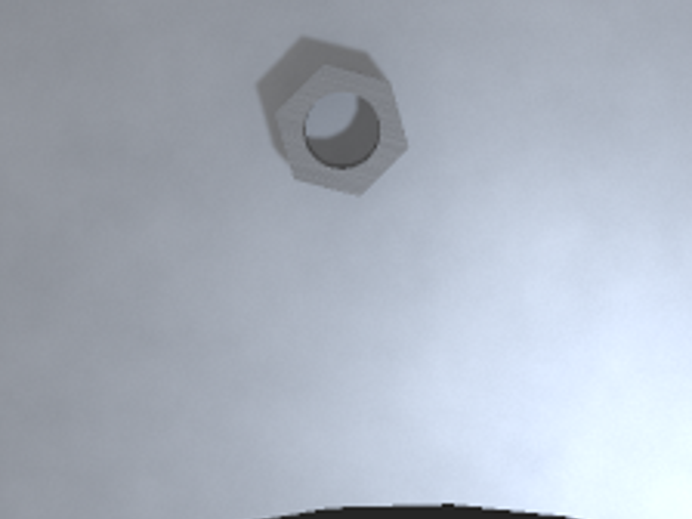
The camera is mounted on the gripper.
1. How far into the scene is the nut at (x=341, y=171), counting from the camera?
32.9cm from the camera.
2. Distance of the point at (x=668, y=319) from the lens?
Depth: 35.2cm.
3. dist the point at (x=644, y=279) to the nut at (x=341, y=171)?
The distance is about 9.2cm.
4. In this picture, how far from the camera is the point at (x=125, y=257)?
Close to 35.0cm.
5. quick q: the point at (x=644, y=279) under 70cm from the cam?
yes
